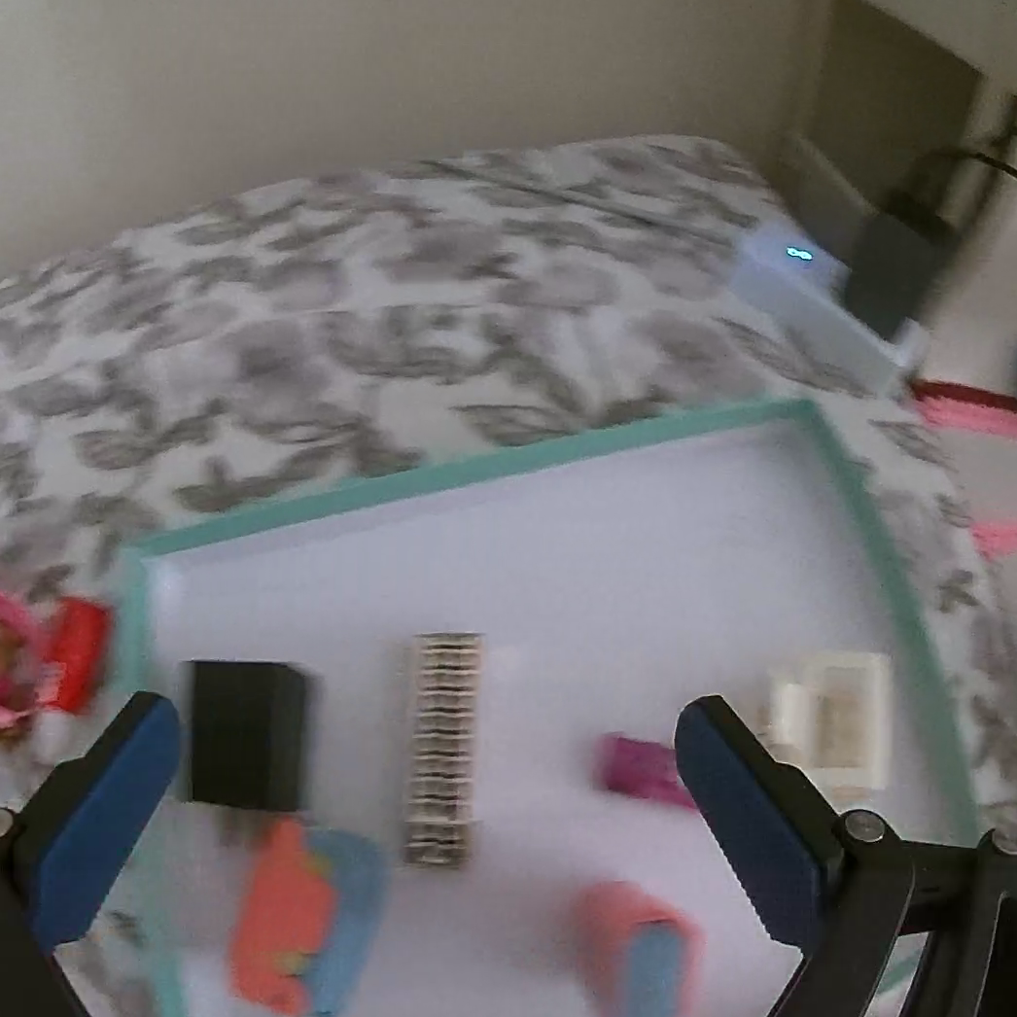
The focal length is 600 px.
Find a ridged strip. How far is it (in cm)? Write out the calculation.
Position in the image: (442, 752)
Opposite edges: (406, 748), (475, 753)
Span in pixels = √((475 - 406)² + (753 - 748)²) = 69 px
True span ≈ 2.2 cm
Depth = focal length × true span / span in pixels = 600 × 2.2 / 69 = 19.1 cm
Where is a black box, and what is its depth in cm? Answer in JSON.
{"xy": [248, 732], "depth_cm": 18.3}
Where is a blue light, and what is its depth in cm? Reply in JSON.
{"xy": [792, 265], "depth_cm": 25.4}
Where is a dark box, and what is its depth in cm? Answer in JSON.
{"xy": [890, 265], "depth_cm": 19.5}
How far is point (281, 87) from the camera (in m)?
0.359
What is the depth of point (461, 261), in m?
0.317
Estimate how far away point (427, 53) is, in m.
0.347
